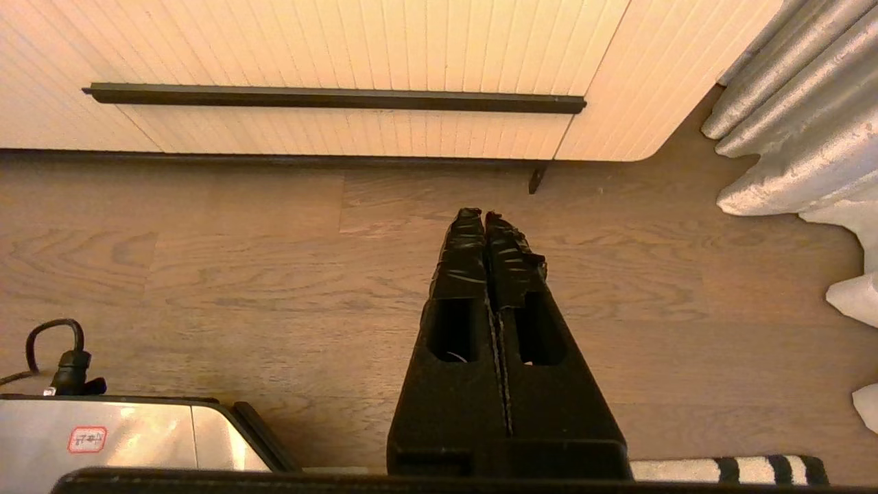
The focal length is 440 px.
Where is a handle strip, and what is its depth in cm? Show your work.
Location: (333, 97)
Edges: (83, 92), (585, 106)
Span in the image = √((585 - 83)² + (106 - 92)²) = 502 px
Physical span ≈ 59.7 cm
Depth = focal length × physical span / span in the image = 440 × 59.7 / 502 = 52.3 cm
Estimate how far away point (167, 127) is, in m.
0.609
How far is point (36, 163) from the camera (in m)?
0.822
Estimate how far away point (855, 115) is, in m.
0.579
